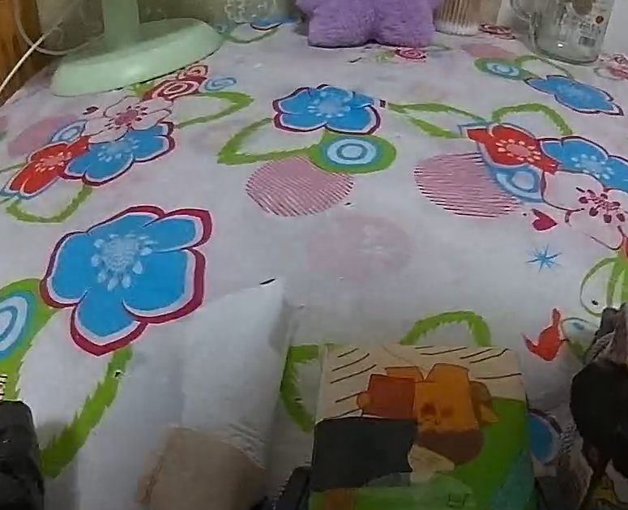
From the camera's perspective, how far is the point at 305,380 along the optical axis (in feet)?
0.52

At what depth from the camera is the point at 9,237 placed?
236mm

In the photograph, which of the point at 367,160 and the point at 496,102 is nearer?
the point at 367,160

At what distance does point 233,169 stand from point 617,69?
451 millimetres

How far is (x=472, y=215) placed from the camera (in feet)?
0.74

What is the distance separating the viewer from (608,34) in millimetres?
551

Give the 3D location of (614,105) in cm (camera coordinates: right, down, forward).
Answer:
(24.5, -14.2, 36.0)

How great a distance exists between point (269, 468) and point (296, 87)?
0.29 m

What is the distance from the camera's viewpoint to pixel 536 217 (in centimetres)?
22.4

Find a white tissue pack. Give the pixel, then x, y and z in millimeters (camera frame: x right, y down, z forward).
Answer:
[228, 355], at (-26, 29, 147)

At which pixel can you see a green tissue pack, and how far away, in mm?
[423,502], 89 mm

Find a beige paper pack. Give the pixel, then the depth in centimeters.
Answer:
(195,493), 11.5 centimeters

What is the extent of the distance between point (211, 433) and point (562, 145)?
0.27 m

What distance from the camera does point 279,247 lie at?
8.30 inches

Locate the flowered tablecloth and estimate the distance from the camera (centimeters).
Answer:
[333, 192], 24.1 centimeters

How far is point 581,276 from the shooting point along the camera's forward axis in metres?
0.19

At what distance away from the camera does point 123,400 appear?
15.7 cm

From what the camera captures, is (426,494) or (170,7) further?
(170,7)

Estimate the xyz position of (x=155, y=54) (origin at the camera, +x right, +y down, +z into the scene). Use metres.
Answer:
(-0.145, -0.180, 0.403)

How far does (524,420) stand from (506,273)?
4.05 inches

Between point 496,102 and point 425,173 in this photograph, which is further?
point 496,102
